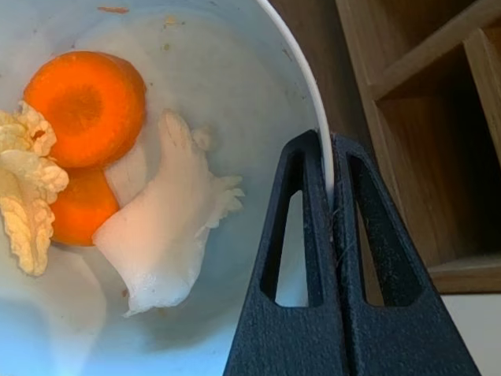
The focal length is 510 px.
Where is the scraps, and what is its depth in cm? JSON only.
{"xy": [92, 172], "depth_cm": 16.5}
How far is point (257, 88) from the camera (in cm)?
15.1
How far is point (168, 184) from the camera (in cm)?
16.0
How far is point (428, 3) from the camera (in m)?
0.561
